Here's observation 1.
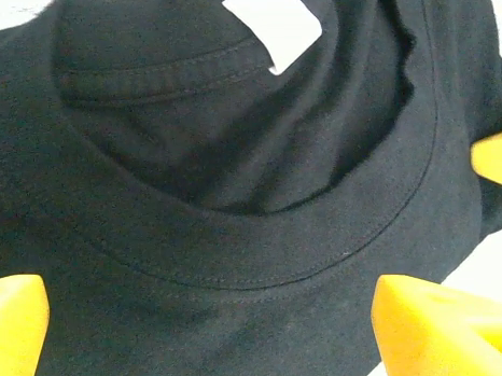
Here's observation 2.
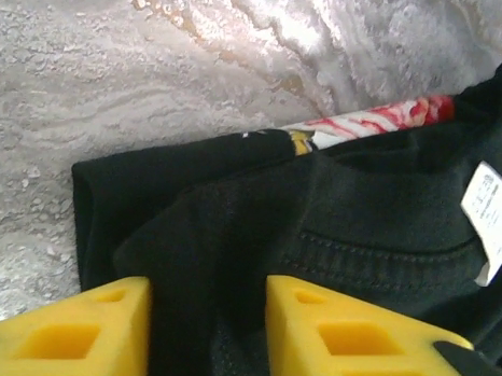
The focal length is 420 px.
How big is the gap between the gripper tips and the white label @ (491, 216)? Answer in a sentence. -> I'd put it at 8.3 centimetres.
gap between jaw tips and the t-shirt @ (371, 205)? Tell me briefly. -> approx 4.6 centimetres
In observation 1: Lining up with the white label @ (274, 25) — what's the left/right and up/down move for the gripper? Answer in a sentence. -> 2.0 centimetres to the right and 4.7 centimetres up should do it.
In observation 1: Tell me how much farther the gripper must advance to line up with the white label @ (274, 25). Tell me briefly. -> Around 6.9 centimetres to go.
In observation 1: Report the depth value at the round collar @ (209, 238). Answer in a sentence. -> It's about 13.9 centimetres away.
